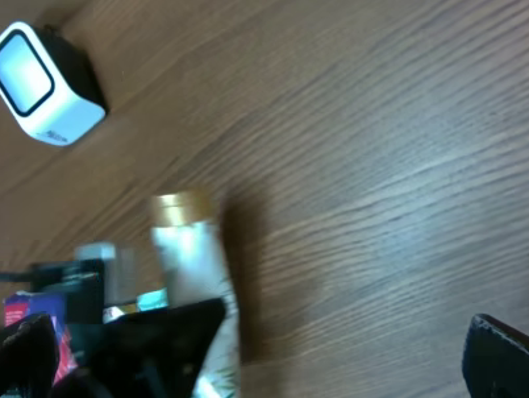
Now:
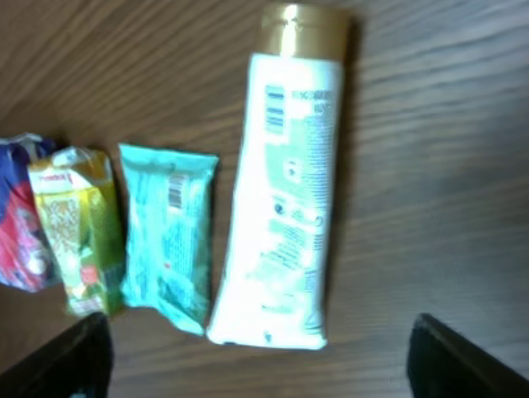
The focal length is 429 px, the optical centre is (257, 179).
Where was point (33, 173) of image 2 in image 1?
hidden
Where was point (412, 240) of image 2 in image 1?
[348, 332]
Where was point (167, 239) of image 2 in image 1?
hidden
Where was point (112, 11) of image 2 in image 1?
[146, 196]
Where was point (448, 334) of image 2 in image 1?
on the gripper
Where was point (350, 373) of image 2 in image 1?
out of view
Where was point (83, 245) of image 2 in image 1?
hidden
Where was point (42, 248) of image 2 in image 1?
hidden
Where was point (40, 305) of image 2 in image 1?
out of view
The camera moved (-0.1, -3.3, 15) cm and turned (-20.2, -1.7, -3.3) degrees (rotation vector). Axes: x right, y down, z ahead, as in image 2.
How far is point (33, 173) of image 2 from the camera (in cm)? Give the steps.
Match in image 1: hidden, so can't triangulate
Depth by eye ≈ 33.4 cm
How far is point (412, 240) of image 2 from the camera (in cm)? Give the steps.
Match in image 1: (348, 332)
Lens distortion: small
With the camera's turn undone = (348, 332) rotated by (20.2, 1.7, 3.3) degrees = (351, 180)
Disparity in x = 351 − 412 = -61 px
Pixels from centre = 351 − 257 = 94 px
Depth = (focal length × move right − pixels from centre × move ahead) ÷ disparity = (429 × (-0.1) − 94 × 15) ÷ (-61) = (-42.9 − 1410) ÷ (-61) = -1452.9 ÷ (-61) = 23.8 cm
